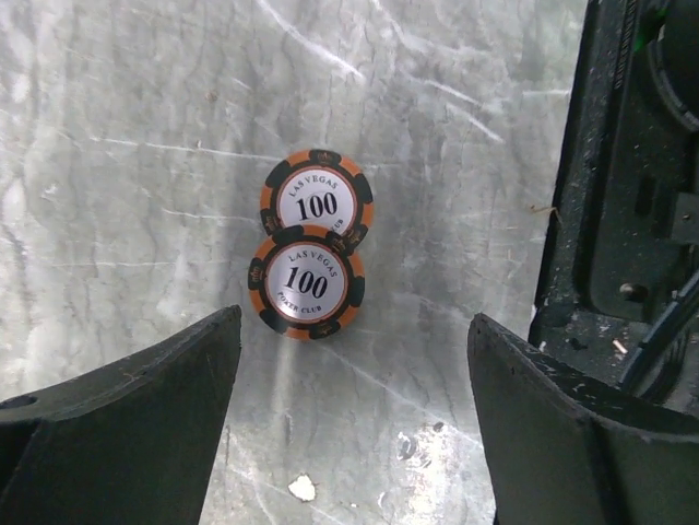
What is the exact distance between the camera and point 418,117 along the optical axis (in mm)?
171

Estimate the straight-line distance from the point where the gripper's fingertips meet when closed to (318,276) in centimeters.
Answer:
2.2

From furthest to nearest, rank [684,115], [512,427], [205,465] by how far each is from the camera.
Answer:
[684,115], [205,465], [512,427]

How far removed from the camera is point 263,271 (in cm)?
16.4

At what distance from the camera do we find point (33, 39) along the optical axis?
168mm

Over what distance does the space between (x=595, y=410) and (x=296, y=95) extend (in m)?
0.141

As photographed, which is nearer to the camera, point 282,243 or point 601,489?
point 601,489

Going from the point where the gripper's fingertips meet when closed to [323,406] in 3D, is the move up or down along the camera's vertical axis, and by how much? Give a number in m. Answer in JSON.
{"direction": "down", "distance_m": 0.034}

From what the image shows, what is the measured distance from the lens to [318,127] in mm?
170

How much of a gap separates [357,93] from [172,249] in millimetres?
87

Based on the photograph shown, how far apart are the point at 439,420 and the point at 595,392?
0.096 meters

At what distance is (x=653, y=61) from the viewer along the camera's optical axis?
158 millimetres

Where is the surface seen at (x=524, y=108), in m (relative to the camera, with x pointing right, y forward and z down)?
(0.065, 0.172, -0.057)

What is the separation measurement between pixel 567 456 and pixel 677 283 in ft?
0.421

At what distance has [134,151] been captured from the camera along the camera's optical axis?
169 millimetres

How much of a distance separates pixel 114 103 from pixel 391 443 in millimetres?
157

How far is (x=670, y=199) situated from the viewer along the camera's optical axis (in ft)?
0.536

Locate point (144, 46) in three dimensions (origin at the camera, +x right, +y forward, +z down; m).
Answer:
(-0.072, 0.169, -0.076)

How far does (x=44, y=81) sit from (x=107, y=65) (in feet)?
0.073

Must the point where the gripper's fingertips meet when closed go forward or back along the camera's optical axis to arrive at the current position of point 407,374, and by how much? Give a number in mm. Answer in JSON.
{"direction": "forward", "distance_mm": 23}

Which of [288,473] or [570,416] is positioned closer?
[570,416]

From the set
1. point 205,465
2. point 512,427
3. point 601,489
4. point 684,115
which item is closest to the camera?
point 601,489

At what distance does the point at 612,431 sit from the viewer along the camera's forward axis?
0.196 ft

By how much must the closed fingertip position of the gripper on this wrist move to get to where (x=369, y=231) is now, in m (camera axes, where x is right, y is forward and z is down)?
(0.006, 0.022, -0.030)

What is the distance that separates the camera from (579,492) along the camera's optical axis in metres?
0.068

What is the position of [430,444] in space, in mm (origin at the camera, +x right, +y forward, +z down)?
(30, 172, 67)

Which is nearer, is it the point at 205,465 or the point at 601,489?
the point at 601,489
